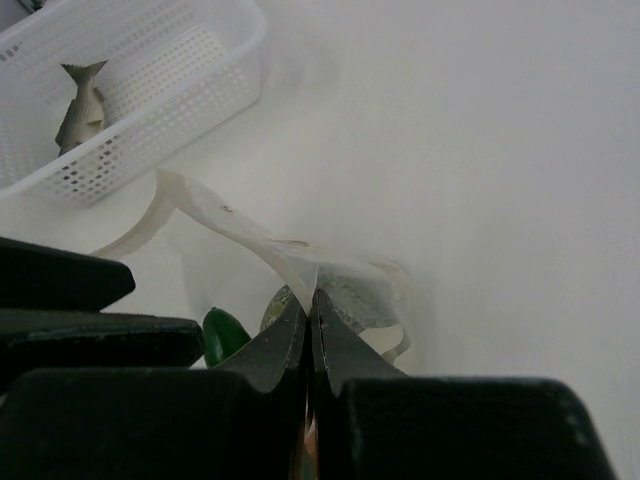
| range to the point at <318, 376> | 3.0 inches |
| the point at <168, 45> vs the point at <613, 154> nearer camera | the point at <613, 154> |
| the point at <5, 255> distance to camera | 4.9 inches |
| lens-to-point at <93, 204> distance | 19.4 inches |
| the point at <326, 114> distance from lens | 18.6 inches |
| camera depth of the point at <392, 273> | 14.7 inches |
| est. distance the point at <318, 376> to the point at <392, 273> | 12.1 inches |
